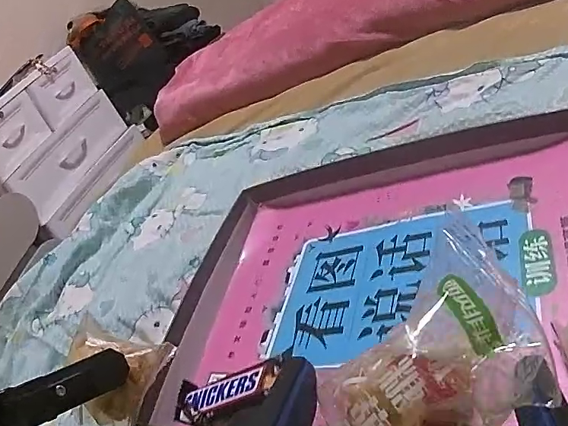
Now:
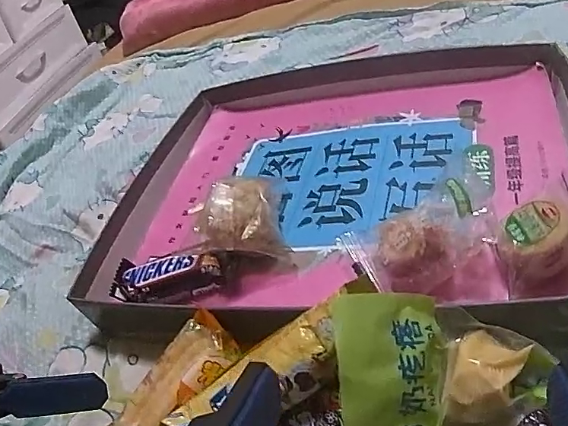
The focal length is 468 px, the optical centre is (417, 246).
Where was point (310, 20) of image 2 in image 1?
[345, 96]
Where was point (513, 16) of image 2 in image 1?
[550, 70]
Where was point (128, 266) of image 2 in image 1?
[189, 388]
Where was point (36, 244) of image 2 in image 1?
hidden
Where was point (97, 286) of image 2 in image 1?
[160, 409]
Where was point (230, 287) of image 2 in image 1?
hidden
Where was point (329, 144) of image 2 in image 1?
[381, 242]
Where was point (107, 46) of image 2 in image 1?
[147, 128]
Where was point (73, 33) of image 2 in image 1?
[111, 118]
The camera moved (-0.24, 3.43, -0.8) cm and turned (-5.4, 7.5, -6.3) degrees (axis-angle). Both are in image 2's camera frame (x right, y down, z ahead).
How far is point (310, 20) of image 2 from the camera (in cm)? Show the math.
Same point in image 1: (345, 96)
Lens distortion: too large to triangulate
Depth by eye ≈ 51.4 cm
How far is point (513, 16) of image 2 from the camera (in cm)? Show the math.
Same point in image 1: (550, 70)
Lens distortion: too large to triangulate
Depth by eye ≈ 42.2 cm
